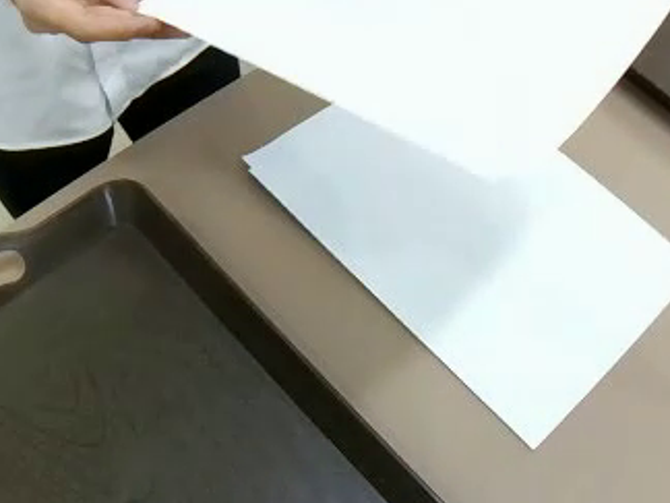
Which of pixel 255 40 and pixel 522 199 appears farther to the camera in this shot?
pixel 522 199

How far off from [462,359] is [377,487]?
112 mm

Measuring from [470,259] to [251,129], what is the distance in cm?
20.5

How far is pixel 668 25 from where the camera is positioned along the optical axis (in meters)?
0.719

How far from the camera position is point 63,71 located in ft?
2.145

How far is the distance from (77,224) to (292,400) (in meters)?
0.206

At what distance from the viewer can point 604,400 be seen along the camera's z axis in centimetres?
49.5

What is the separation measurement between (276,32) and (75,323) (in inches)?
9.58

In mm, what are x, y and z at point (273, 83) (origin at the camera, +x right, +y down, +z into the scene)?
(-52, -144, 632)

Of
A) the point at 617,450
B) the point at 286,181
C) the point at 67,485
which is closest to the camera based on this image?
the point at 67,485

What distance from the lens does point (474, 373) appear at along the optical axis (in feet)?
1.641

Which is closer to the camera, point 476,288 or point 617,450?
point 617,450

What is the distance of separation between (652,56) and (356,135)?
1.068 ft

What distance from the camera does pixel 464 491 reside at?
45.6 cm

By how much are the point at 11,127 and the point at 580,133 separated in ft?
1.737

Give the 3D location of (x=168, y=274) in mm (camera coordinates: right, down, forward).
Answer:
(-118, 15, 521)

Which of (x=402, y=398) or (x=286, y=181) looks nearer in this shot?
(x=402, y=398)

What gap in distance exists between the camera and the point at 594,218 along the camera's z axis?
579 mm

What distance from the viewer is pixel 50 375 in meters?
0.474

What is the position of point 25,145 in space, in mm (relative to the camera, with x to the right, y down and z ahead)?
(-306, -109, 699)

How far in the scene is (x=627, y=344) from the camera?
1.706 feet

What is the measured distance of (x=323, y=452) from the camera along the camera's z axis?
458mm

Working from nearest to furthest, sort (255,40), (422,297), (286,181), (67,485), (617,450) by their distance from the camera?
(255,40) → (67,485) → (617,450) → (422,297) → (286,181)
